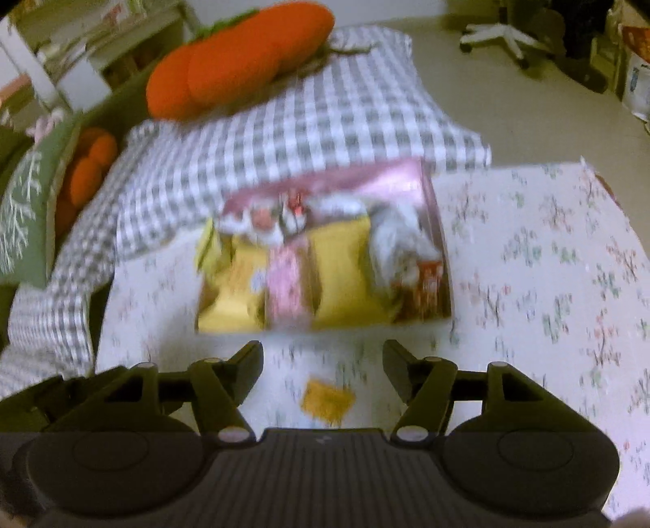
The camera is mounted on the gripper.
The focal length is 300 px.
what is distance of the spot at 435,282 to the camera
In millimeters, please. 239
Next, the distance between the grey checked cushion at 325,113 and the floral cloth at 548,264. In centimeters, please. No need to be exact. 33
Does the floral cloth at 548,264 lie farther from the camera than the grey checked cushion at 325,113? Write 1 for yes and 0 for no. 0
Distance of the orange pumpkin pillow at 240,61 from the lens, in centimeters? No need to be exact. 34
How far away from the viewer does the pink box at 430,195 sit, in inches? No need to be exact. 11
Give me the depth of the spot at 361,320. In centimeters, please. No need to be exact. 25
